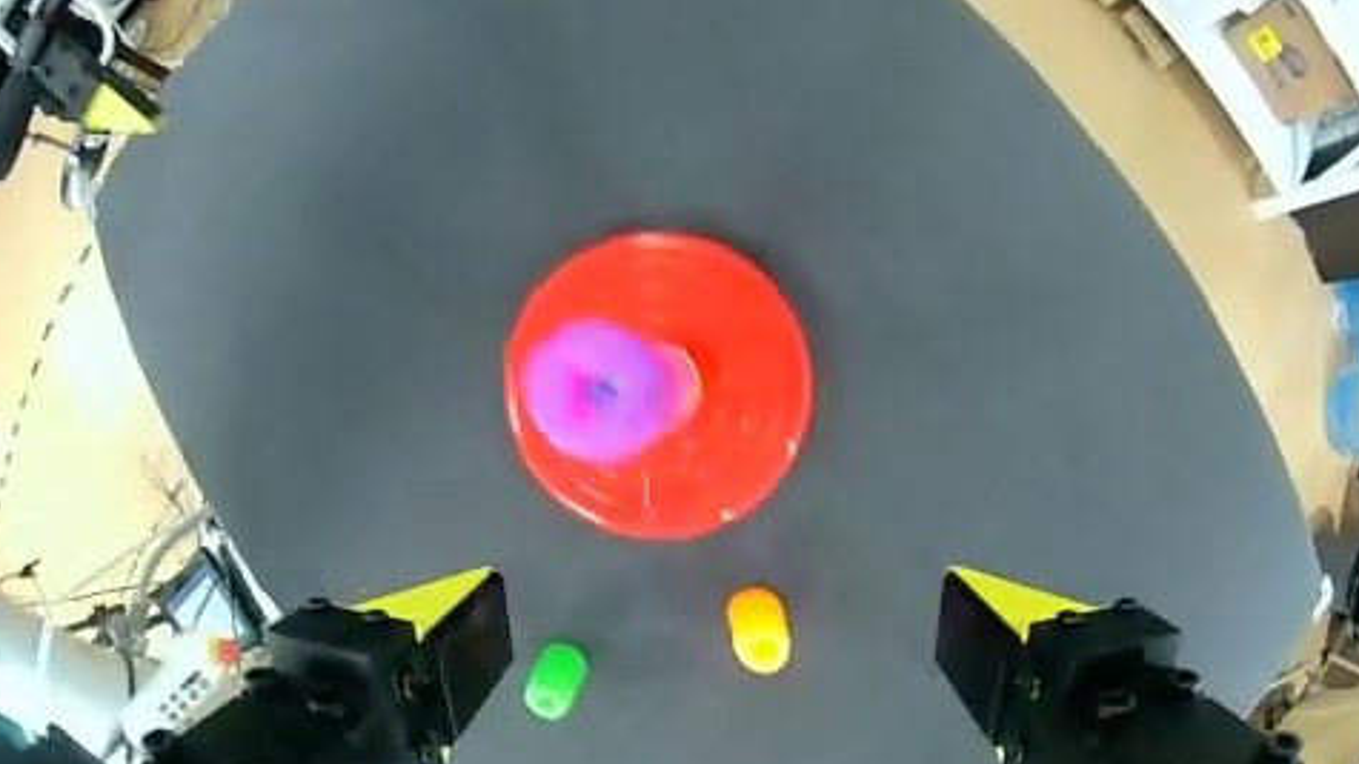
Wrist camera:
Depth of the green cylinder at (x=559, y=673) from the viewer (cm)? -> It's about 30cm away.
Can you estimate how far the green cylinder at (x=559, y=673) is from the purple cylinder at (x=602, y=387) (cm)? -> My estimate is 25cm.
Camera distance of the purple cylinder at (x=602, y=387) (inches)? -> Somewhere near 5in.
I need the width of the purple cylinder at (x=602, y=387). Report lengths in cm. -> Around 4cm across.
